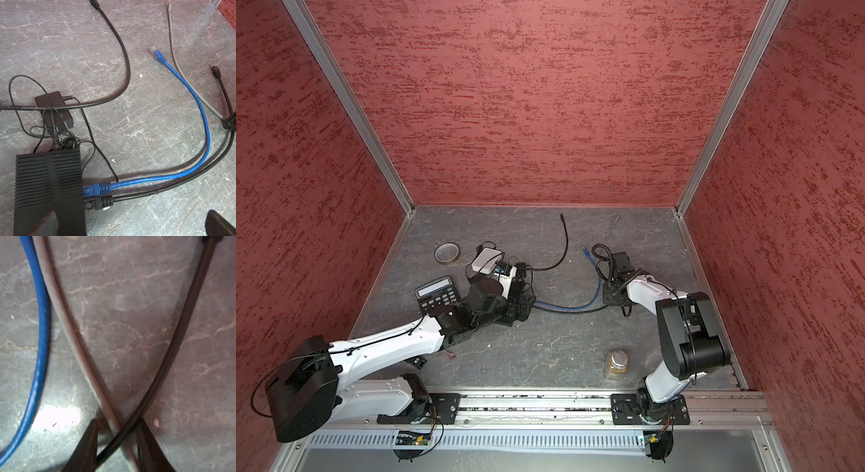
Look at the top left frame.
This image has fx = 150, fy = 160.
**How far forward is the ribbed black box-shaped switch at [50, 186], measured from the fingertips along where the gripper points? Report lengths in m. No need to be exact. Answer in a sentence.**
That'd be 0.06 m.

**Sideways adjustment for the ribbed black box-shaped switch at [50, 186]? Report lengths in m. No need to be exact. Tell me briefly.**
0.09 m to the left, more or less.

